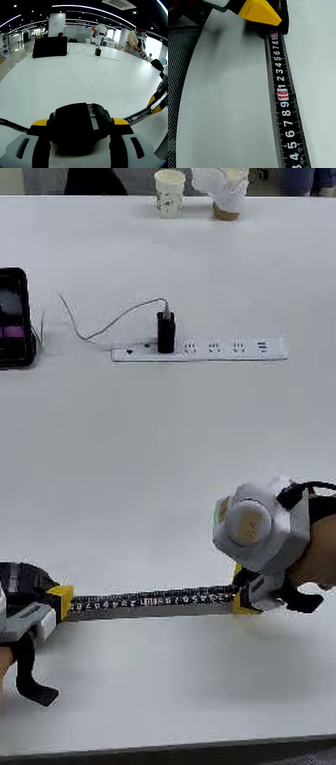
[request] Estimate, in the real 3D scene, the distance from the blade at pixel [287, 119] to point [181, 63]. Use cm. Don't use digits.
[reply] Twenty-two centimetres.
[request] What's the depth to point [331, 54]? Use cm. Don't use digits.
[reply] Seventeen centimetres.
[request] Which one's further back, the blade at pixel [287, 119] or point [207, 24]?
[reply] Point [207, 24].
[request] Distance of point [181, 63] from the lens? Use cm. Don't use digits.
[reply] Twenty-six centimetres.
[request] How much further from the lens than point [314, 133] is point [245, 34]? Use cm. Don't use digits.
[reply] Eleven centimetres.
